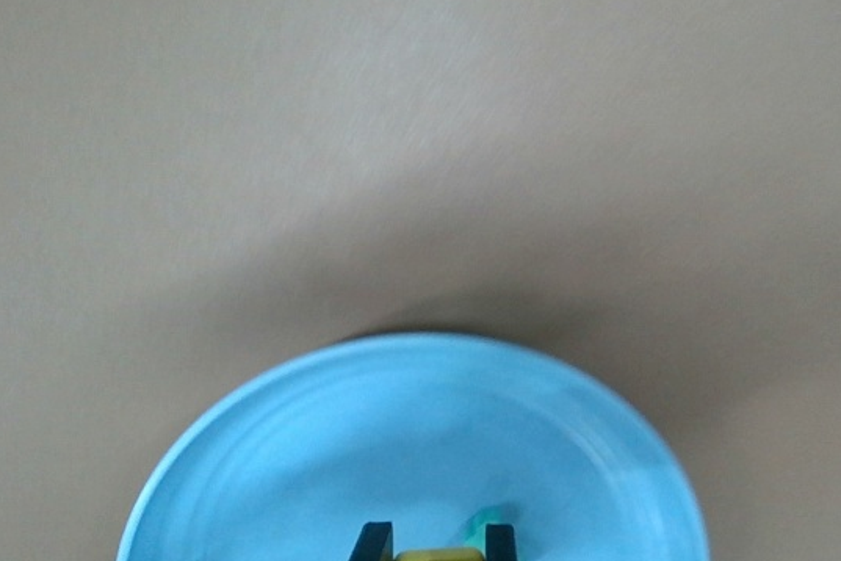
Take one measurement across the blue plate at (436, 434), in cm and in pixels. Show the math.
Physical size ≈ 17.1 cm
Opposite edges: (142, 492), (687, 483)
Size in pixels = √((687 - 142)² + (492 - 483)²) = 545 px
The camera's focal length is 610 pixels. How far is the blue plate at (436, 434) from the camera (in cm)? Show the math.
Depth = focal length · physical size / size in pixels = 610 · 17.1 / 545 = 19.1 cm
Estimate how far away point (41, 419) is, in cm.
20.3
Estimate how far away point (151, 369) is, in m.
0.202
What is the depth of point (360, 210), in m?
0.197
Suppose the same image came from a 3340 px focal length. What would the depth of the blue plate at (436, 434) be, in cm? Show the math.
Depth = focal length · physical size / size in pixels = 3340 · 17.1 / 545 = 104.8 cm
